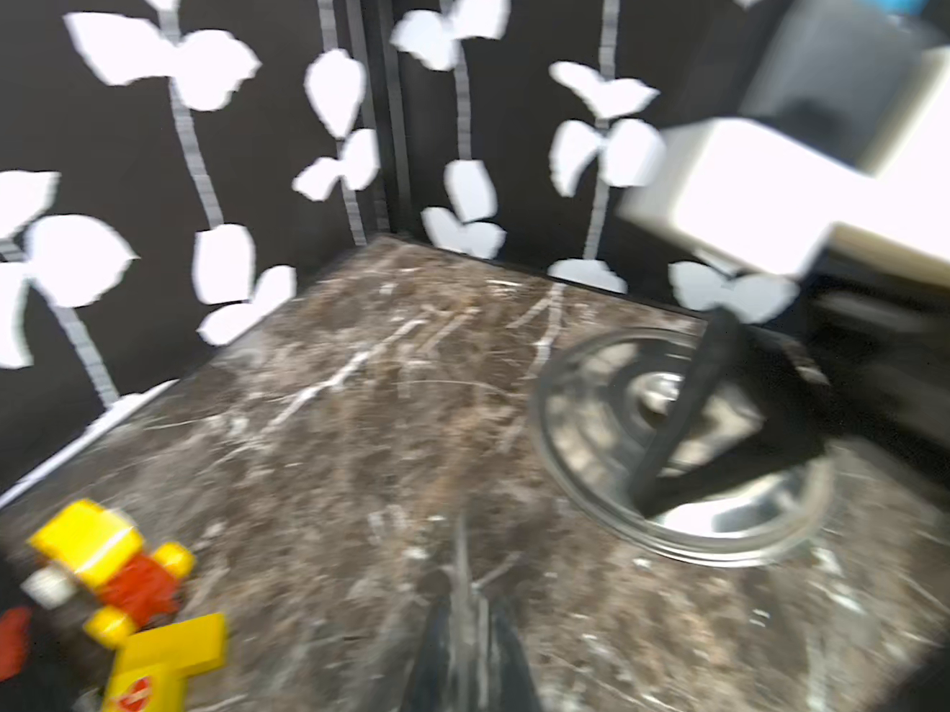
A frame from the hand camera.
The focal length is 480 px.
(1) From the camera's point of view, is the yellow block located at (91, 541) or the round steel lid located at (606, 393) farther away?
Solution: the round steel lid
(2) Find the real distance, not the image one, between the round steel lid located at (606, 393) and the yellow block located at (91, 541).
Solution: 41.7 centimeters
